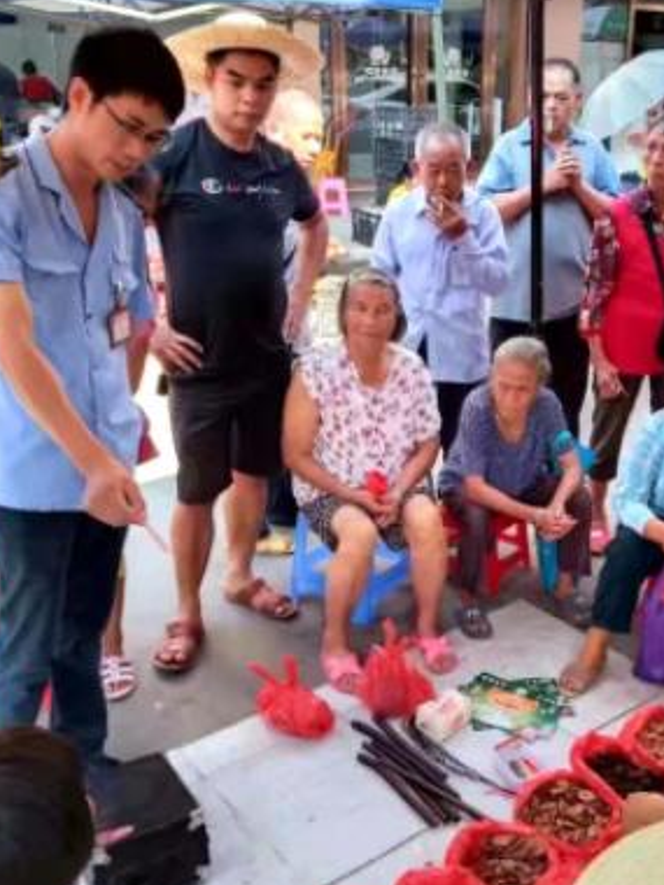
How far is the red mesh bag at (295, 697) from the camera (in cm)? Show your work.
Edge pixels: (255, 663), (312, 740)
True size ≈ 27.8 cm
Size in pixels = √((312 − 255)² + (740 − 663)²) = 96 px
Focal length ≈ 990 px
Depth = focal length × true size ÷ size in pixels = 990 × 27.8 ÷ 96 = 286.7 cm
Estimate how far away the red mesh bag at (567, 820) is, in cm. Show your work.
Edge pixels: (526, 782), (614, 839)
True size ≈ 26.9 cm
Size in pixels = √((614 − 526)² + (839 − 782)²) = 105 px
Depth = focal length × true size ÷ size in pixels = 990 × 26.9 ÷ 105 = 253.6 cm
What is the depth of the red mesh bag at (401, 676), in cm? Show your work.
Edge pixels: (387, 621), (405, 719)
True size ≈ 29.7 cm
Size in pixels = √((405 − 387)² + (719 − 621)²) = 100 px
Depth = focal length × true size ÷ size in pixels = 990 × 29.7 ÷ 100 = 294.0 cm
